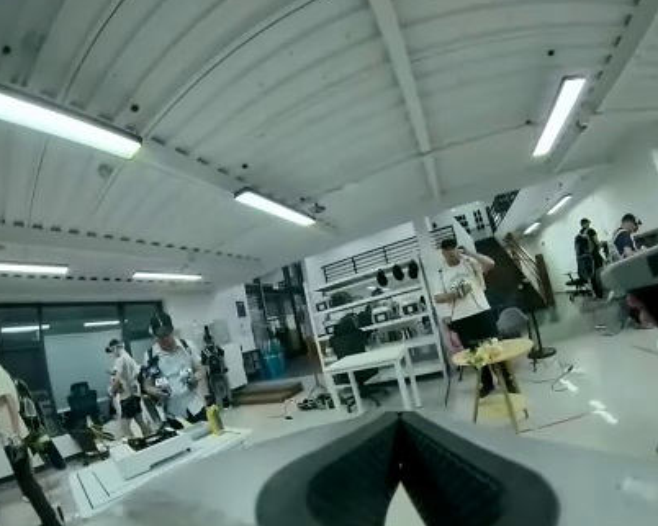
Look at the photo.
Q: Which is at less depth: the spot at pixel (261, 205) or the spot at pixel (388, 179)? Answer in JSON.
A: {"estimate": "spot at pixel (261, 205)"}
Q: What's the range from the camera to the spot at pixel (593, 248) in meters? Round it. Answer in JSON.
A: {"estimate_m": 2.5}
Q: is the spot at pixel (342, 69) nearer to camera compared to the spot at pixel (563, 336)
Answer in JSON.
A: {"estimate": true}
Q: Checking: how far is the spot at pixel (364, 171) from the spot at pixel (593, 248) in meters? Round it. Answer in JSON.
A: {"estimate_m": 3.8}
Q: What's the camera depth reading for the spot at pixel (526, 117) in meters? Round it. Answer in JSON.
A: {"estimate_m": 2.0}
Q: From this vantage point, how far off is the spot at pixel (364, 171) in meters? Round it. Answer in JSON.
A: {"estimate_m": 2.9}
